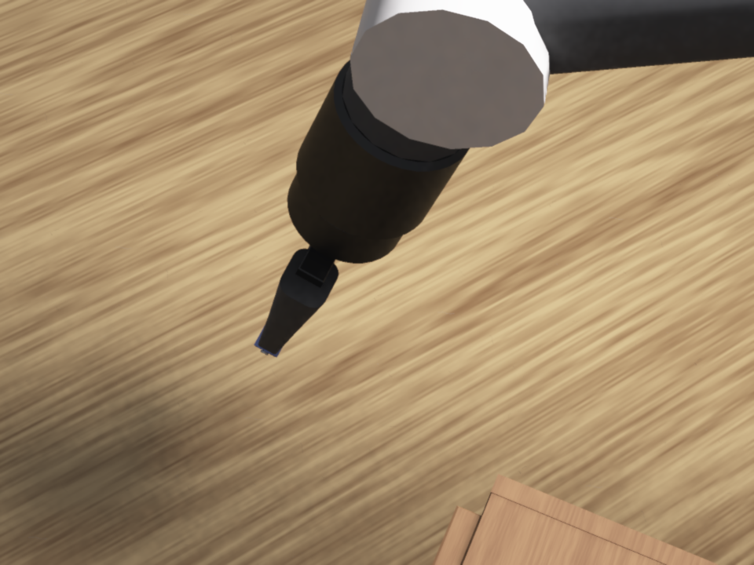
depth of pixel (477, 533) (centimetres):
75.3
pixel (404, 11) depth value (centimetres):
70.1
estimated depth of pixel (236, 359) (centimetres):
112.8
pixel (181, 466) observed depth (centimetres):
107.9
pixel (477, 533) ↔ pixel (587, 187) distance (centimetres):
53.7
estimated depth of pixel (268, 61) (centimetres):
127.8
